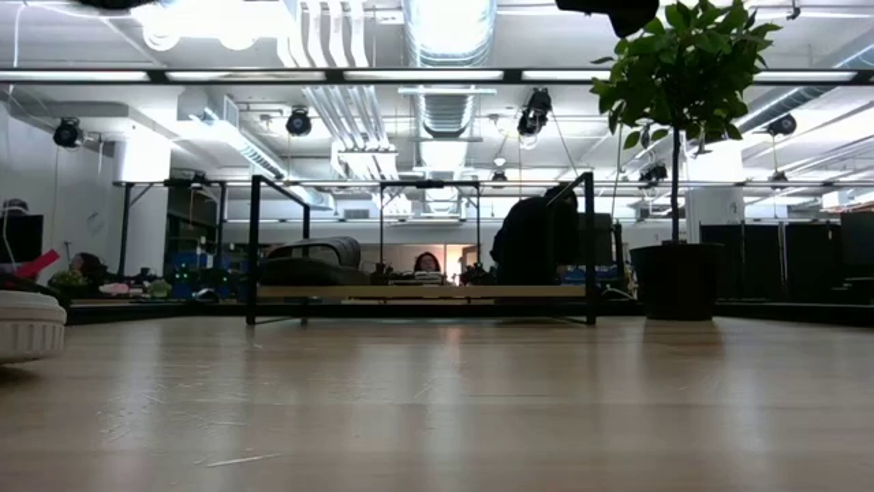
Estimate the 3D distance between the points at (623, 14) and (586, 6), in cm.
4.1
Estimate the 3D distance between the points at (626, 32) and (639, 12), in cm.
4.3
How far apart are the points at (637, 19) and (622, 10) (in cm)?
4.6
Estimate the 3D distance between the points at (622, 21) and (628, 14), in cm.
6.1
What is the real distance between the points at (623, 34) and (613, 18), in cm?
2.1
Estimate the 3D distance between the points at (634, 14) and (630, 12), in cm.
0.6
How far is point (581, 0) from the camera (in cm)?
33.7
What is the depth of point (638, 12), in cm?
35.5
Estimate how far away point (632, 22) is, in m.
0.39
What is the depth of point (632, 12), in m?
0.35
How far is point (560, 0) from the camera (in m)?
0.34
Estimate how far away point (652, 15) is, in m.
0.38
